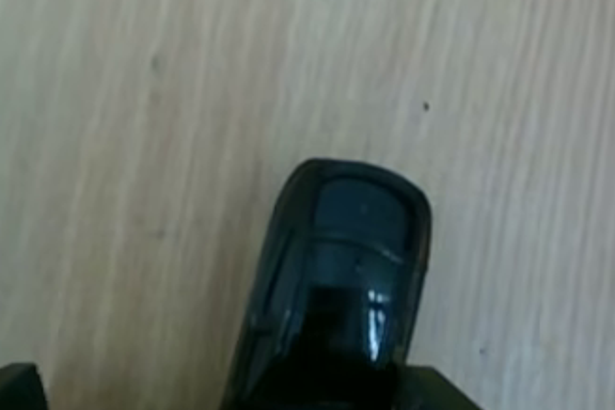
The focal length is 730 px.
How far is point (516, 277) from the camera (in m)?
0.14
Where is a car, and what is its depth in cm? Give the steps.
Location: (322, 362)
Edges: (239, 342), (395, 384)
Span in the image = sqrt((395 - 239)^2 + (384 - 342)^2) = 162 px
Real span: about 2.6 cm
Depth = focal length * real span / span in the image = 730 * 2.6 / 162 = 11.7 cm
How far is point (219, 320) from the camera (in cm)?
13.2
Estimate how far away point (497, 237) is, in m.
0.14
